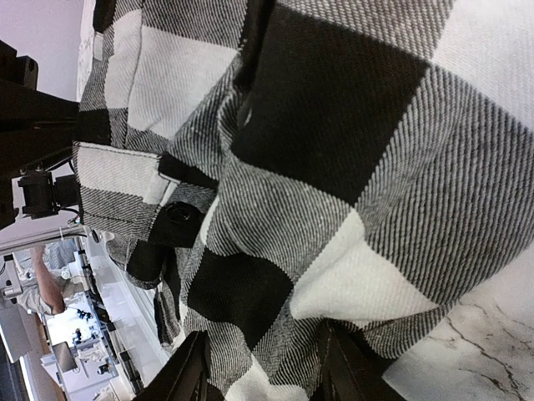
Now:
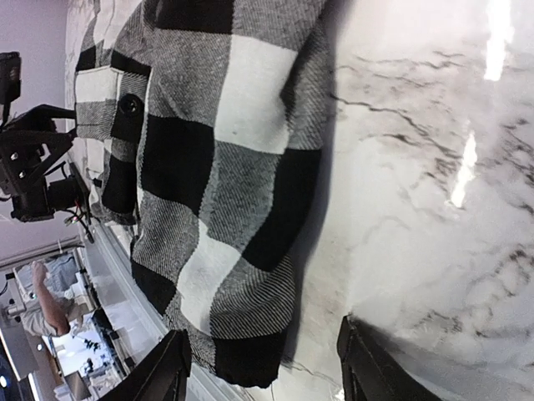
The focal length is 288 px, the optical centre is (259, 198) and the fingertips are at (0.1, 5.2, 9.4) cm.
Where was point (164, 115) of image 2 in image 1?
[227, 254]
